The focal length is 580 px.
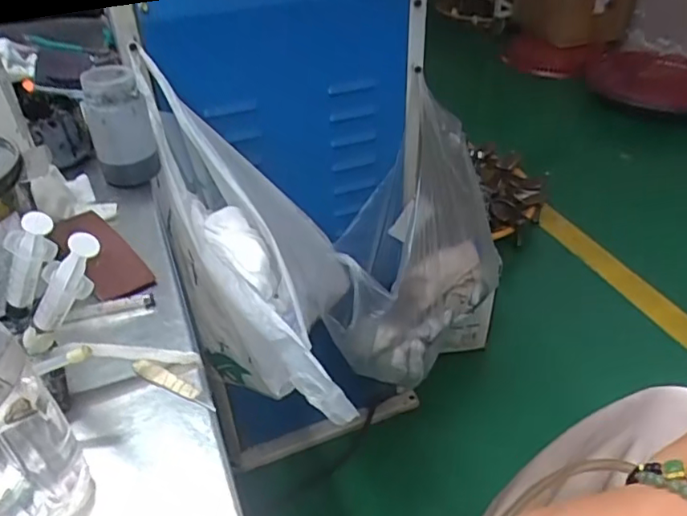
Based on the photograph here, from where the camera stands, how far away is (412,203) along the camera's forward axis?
3.280 ft

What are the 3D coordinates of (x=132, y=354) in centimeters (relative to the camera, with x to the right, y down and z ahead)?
(-15.4, 7.1, 42.0)

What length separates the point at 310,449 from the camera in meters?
1.214

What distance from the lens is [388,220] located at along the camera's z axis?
39.02 inches

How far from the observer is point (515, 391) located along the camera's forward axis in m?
1.613

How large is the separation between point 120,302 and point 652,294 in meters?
1.596

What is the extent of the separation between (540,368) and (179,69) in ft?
3.983

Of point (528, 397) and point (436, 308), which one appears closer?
point (436, 308)

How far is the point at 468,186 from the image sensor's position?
3.229 feet

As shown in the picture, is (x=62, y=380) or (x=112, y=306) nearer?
(x=62, y=380)

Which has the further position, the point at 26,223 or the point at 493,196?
the point at 493,196

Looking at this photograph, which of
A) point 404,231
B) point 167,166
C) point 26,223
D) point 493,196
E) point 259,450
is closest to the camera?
point 26,223

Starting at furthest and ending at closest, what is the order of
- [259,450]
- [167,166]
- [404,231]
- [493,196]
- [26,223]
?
[493,196] → [259,450] → [404,231] → [167,166] → [26,223]

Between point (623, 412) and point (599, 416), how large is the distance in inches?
0.96

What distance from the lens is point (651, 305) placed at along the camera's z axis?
63.73 inches

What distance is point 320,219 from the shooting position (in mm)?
1018

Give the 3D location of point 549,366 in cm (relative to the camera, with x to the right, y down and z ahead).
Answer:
(58.2, 30.8, 162.9)

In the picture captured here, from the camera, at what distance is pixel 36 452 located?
31.5 centimetres

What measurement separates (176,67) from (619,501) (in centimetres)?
110.7

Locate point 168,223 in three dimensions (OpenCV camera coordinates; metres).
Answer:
(-0.214, -0.042, 0.707)

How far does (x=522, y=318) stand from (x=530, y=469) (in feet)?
3.530

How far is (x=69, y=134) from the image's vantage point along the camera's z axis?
0.674m

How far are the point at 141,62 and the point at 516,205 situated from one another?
1.371m
